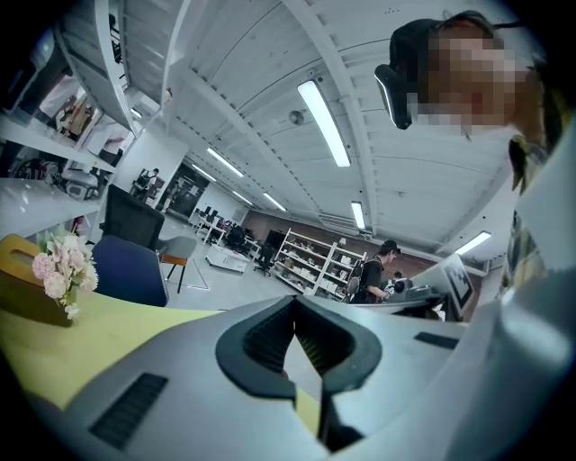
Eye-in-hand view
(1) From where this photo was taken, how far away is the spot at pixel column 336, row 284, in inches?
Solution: Around 156 inches.
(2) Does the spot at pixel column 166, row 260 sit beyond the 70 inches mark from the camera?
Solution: No
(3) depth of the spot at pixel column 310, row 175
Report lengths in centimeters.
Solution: It's roughly 309 centimeters from the lens.
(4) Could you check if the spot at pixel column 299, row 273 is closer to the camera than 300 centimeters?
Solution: No
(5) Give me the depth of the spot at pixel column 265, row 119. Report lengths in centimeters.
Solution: It's about 199 centimeters away.
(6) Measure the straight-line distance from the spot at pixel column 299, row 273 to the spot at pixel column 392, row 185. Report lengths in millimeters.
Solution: roughly 3699 millimeters
